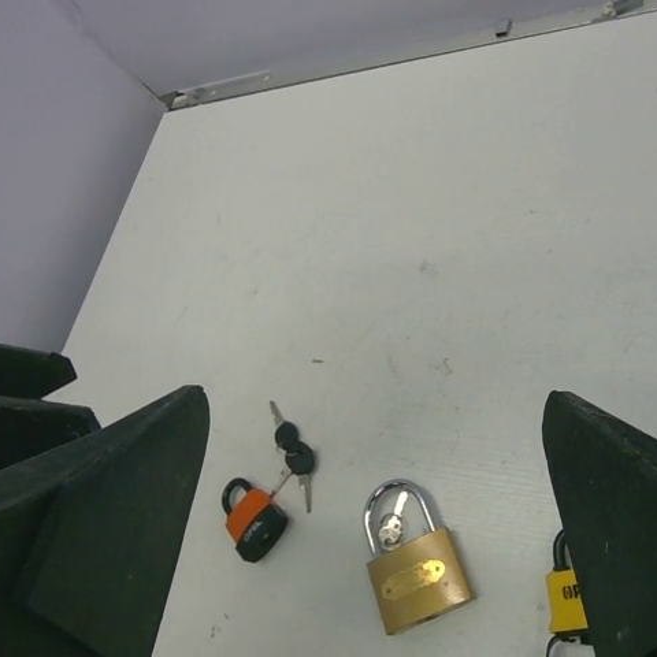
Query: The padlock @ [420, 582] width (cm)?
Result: 6cm
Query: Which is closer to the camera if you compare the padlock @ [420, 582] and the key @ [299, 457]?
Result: the padlock
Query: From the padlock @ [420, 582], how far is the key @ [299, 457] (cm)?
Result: 15cm
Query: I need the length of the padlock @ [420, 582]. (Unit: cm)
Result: 10cm
